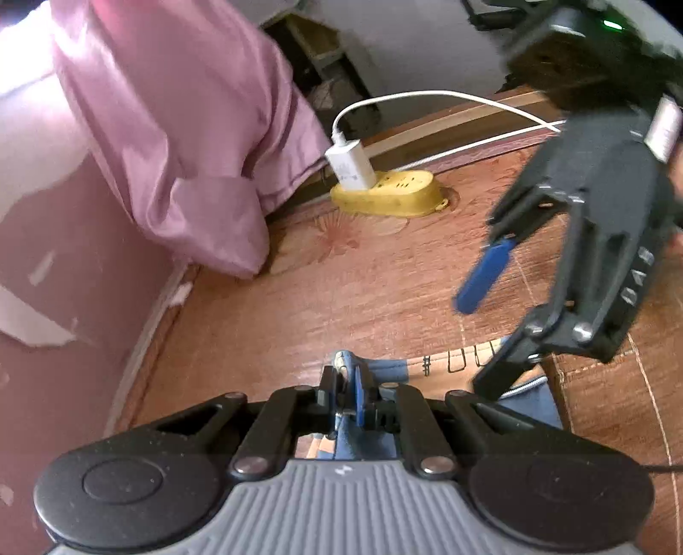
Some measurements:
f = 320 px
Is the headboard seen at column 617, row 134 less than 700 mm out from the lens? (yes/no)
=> Headboard not found
Is point column 203, row 235 nearer than 700 mm to the camera or not? (yes/no)
=> Yes
Give me the range from the camera to the yellow power strip seen at column 386, row 197. A rough figure will do.
=> 366 mm
What depth would a depth sensor at the camera report for the pink curtain seen at column 184, row 141? A rough figure will do.
=> 432 mm
In this picture, how far from the camera is the white charger seen at column 350, row 164? A rough figure will do.
=> 367 mm
